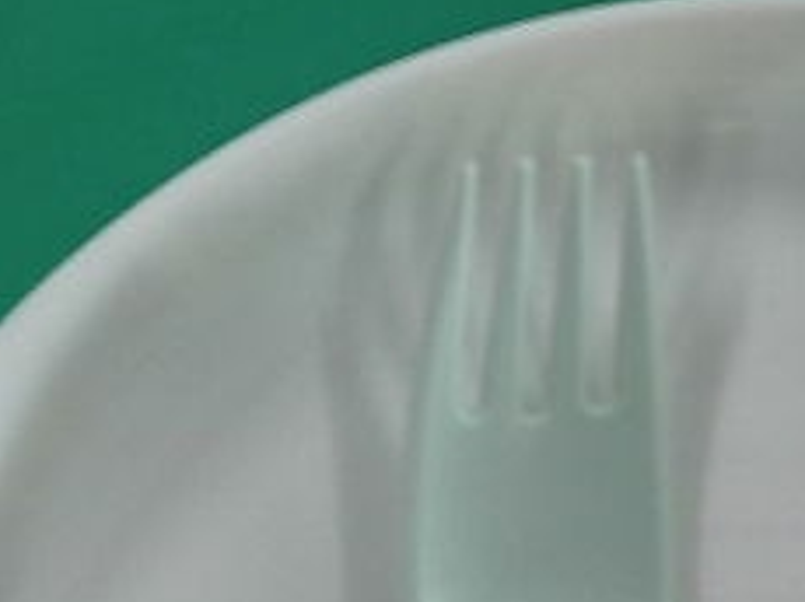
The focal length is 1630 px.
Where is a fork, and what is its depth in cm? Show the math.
Pixel: (540, 491)
Opposite edges: (414, 586), (670, 586)
Apparent size = 670 - 414 = 256 px
True size ~ 2.6 cm
Distance from the camera = focal length * true size / apparent size = 1630 * 2.6 / 256 = 16.6 cm
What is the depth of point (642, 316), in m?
0.168
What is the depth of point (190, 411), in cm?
16.7
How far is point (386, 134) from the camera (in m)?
0.161
